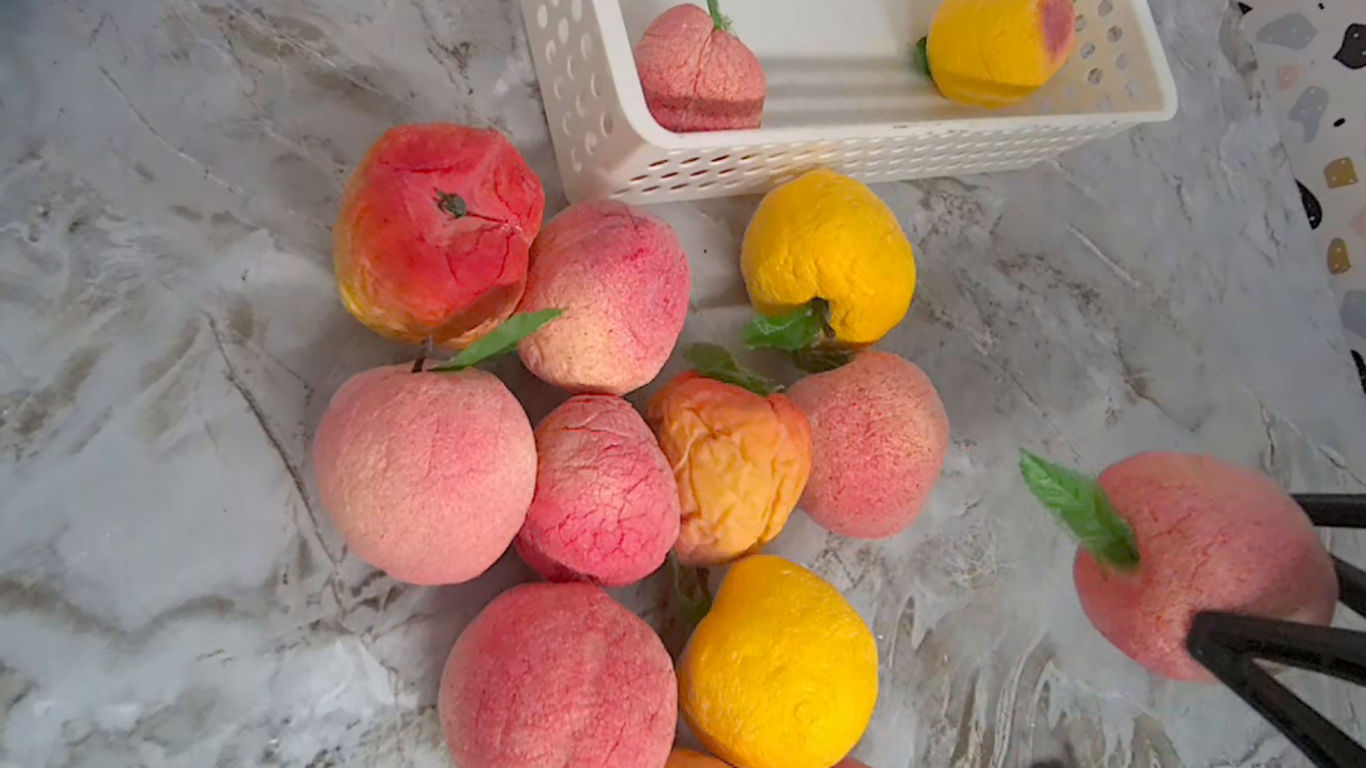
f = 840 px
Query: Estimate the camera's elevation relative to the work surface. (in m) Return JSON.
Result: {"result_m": 0.31}
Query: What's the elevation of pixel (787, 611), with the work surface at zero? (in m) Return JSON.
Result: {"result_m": 0.06}
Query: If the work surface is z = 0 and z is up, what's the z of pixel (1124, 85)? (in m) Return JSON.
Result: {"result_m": 0.06}
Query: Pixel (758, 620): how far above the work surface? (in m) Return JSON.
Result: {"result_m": 0.06}
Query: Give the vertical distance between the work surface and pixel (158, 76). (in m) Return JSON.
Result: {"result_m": 0.00}
